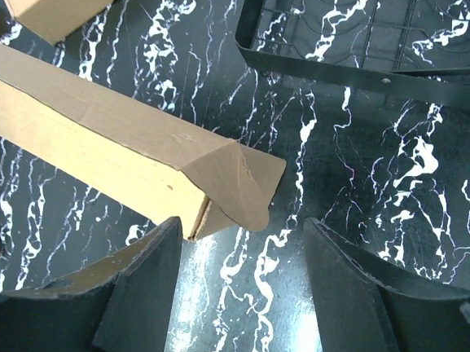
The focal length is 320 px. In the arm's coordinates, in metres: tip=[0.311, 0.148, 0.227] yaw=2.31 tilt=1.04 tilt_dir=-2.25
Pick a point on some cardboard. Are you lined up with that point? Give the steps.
Cardboard: pixel (208, 173)
Where the gripper would land if it went straight down: (293, 227)
Offset right in the image ≈ -0.018 m
Offset up in the image ≈ 0.025 m
Image right, in the arm's axes = (cos(yaw), sin(yaw)) = (cos(2.31), sin(2.31)) = (-0.674, 0.739)
Image up, in the arm's axes = (-sin(yaw), cos(yaw)) = (-0.739, -0.674)
Move = offset right * image right + offset up * image up = -0.018 * (-0.674, 0.739) + 0.025 * (-0.739, -0.674) = (-0.006, -0.030) m
Goal = tip + move = (0.311, 0.148) + (-0.006, -0.030) = (0.305, 0.118) m
Distance to move = sqrt((-0.006)^2 + (-0.030)^2) = 0.031 m
Lined up (within 0.02 m)? 0.031 >= 0.02, so no
